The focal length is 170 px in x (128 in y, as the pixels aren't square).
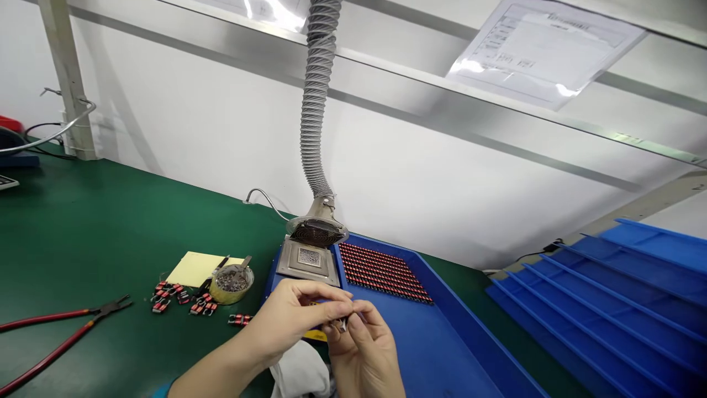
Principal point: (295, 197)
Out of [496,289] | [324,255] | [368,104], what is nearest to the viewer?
[324,255]

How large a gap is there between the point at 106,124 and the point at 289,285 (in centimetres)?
115.5

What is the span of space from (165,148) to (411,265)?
1.241m

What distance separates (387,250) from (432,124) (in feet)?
2.113

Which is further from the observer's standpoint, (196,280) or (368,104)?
(368,104)

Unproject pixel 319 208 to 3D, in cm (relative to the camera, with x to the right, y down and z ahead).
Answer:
(7.8, 4.5, 55.2)

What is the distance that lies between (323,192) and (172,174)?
0.764 metres

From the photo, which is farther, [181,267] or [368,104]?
[368,104]

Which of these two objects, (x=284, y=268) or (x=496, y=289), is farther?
(x=496, y=289)

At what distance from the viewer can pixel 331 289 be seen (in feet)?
0.612

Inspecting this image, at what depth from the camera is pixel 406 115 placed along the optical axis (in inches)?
22.93

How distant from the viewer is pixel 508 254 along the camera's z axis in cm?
82.2

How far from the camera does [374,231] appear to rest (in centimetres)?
87.1

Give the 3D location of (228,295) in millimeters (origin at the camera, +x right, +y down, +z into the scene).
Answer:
(-131, 252, 339)

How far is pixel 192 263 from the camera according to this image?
16.56 inches

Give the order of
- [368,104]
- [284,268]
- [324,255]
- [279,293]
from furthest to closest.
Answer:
[368,104] → [324,255] → [284,268] → [279,293]

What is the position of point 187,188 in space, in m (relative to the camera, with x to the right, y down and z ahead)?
(-0.540, -0.064, 0.867)

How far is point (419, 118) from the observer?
586mm

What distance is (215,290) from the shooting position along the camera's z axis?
34.3cm

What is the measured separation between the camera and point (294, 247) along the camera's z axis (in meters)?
0.447

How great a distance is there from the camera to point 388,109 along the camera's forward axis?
1.920 ft

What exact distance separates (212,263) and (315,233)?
0.284 meters

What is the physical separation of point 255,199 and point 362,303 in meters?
0.757
